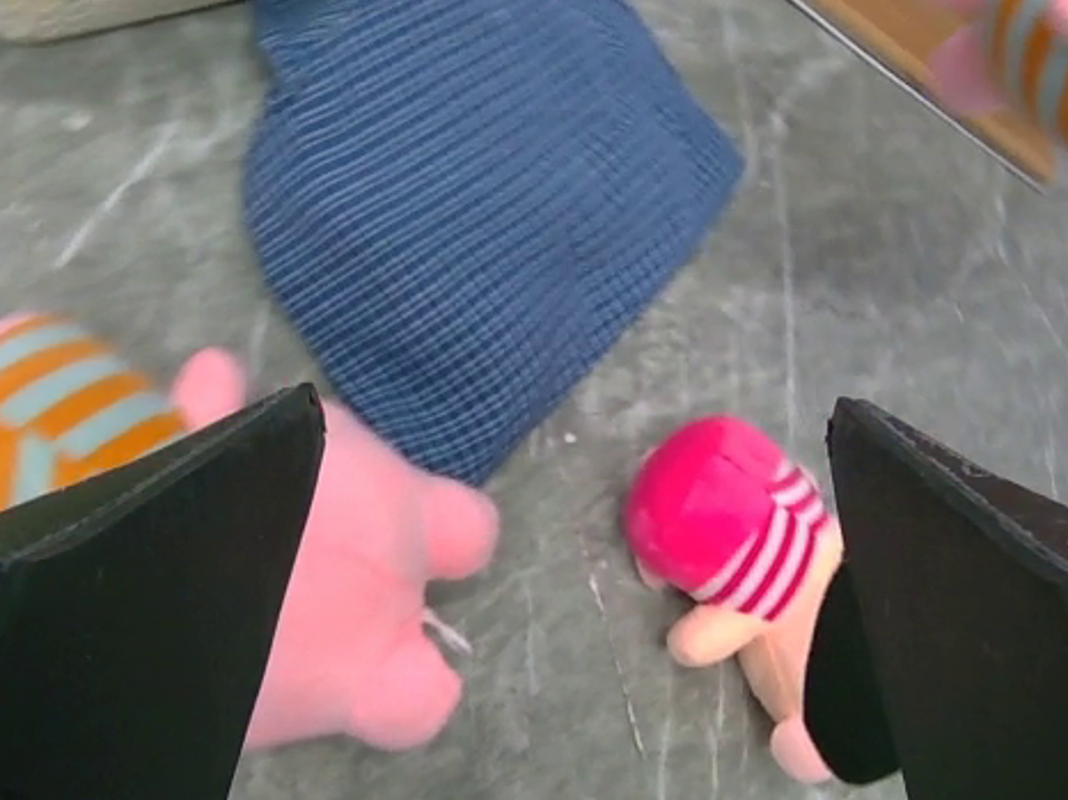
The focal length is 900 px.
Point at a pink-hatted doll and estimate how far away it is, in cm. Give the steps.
Position in the image: (732, 526)
Edge pixels: (691, 425), (825, 779)
Span in pixels = sqrt((825 - 691)**2 + (779 - 425)**2) = 379 px
Physical span ~ 16.3 cm
Depth = focal length * physical span / span in pixels = 900 * 16.3 / 379 = 38.7 cm
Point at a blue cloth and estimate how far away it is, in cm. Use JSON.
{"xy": [487, 166], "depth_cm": 41.4}
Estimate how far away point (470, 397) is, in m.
0.386
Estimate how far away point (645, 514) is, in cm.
39.5
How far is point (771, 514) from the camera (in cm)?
39.2
